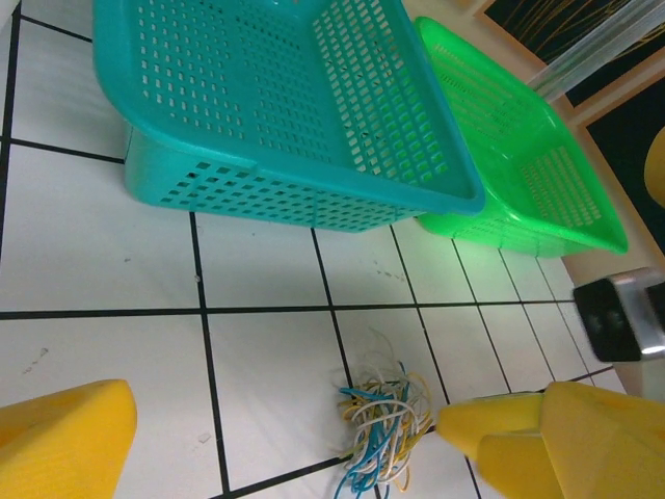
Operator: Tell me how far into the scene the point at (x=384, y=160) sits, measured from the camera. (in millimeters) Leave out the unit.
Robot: 362
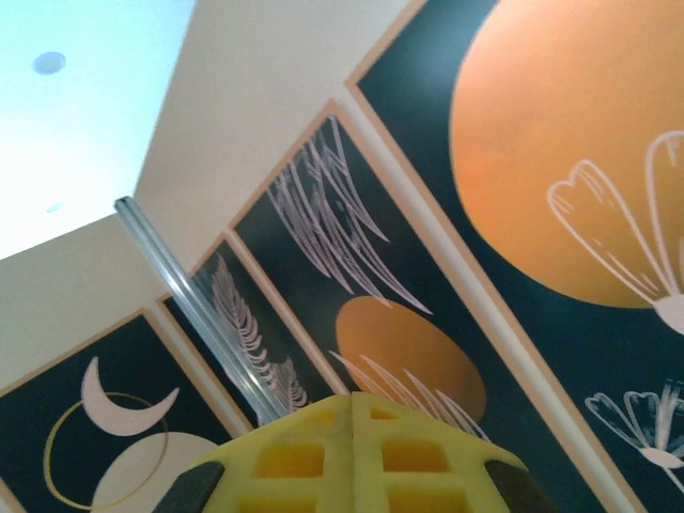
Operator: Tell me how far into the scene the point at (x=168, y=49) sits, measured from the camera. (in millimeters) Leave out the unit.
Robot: 538
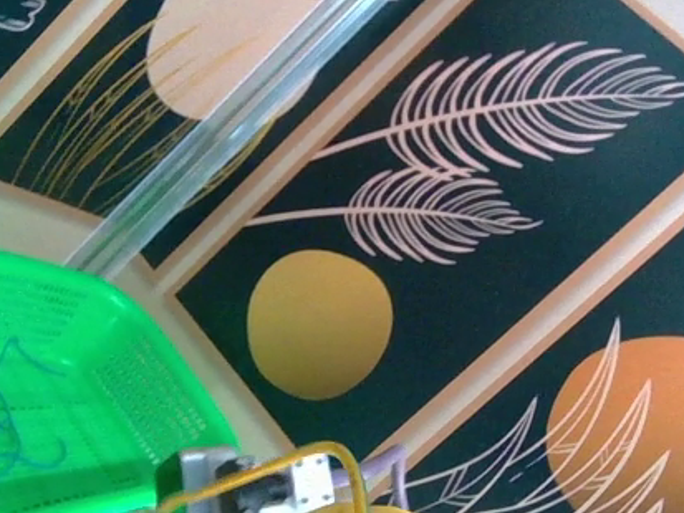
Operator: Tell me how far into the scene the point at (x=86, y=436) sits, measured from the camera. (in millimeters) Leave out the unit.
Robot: 635
